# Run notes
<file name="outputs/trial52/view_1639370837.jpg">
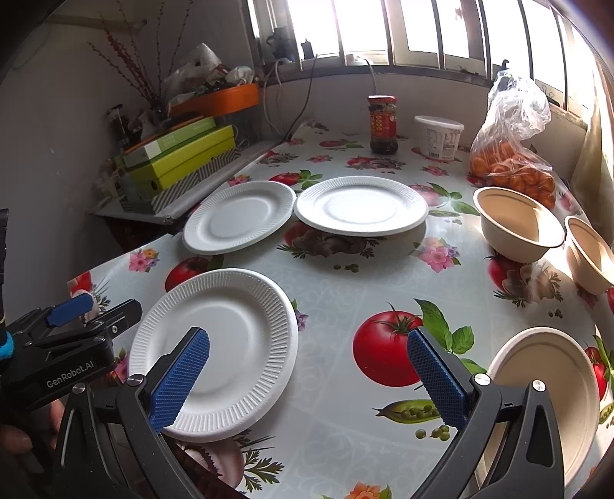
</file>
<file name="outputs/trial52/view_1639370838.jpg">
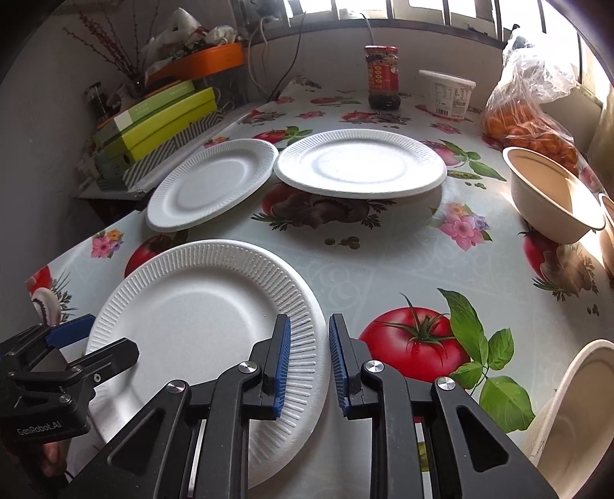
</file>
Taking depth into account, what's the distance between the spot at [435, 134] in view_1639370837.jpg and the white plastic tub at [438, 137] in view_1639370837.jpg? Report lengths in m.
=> around 0.009 metres
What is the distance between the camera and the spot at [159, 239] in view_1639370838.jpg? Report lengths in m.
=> around 0.220 metres
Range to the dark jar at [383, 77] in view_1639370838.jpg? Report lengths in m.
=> around 0.322 metres
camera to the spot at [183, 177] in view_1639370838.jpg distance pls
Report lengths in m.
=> around 0.282 metres
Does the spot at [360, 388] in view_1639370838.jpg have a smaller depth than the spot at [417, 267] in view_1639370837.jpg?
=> yep
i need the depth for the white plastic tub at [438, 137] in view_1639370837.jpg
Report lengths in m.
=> around 0.395 metres
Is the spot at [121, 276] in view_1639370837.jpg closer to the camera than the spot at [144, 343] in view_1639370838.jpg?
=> nope
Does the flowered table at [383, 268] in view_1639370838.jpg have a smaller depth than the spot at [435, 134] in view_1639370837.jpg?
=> yep
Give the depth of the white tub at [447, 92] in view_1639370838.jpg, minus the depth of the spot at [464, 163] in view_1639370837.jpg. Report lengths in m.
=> -0.131 metres
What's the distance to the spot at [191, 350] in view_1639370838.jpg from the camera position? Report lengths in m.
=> around 0.127 metres
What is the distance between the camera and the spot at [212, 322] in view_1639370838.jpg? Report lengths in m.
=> around 0.137 metres
